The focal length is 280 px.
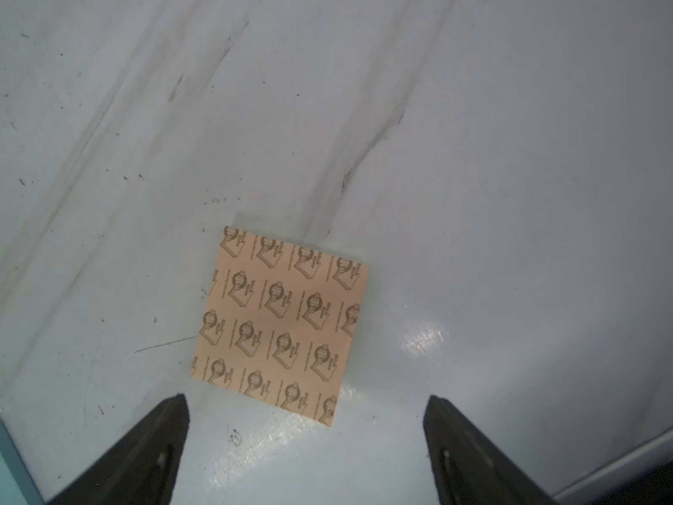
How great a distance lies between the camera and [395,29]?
0.147 m

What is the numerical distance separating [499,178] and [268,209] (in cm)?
11.5

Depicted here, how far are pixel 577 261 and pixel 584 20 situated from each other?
0.106 meters

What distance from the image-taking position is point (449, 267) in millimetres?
147

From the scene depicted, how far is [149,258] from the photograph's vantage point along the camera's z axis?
14.5 centimetres

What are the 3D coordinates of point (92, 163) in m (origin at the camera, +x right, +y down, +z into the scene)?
(-0.138, -0.047, 0.145)

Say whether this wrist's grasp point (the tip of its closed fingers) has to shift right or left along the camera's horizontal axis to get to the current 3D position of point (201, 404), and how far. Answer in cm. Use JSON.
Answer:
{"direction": "left", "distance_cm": 6.4}

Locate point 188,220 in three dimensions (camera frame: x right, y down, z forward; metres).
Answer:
(-0.081, -0.016, 0.146)

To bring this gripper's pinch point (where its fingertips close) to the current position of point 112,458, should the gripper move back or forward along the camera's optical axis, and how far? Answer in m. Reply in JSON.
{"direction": "back", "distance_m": 0.033}

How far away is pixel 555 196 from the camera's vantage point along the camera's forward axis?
5.77 inches

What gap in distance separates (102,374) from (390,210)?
0.178 m

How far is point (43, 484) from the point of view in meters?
0.141

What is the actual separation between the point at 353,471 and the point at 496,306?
106mm

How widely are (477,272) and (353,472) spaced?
0.114 metres

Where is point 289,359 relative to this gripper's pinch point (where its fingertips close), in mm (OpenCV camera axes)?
(-15, 0, 46)

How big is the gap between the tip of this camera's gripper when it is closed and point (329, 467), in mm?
75

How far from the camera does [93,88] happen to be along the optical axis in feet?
0.477

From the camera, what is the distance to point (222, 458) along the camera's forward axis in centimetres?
14.6

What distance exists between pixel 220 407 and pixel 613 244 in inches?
8.19

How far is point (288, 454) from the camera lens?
5.78 inches

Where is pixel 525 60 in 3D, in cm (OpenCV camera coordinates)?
(9.0, -8.6, 14.7)

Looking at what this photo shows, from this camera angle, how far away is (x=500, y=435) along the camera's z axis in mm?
148
